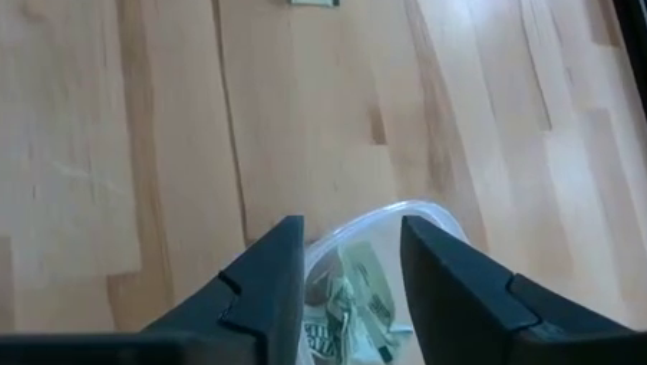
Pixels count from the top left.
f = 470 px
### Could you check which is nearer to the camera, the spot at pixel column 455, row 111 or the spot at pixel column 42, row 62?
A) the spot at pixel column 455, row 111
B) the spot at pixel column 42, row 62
B)

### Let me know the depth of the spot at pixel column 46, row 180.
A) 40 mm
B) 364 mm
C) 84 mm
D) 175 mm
D)

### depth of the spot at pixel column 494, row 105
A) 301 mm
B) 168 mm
A)

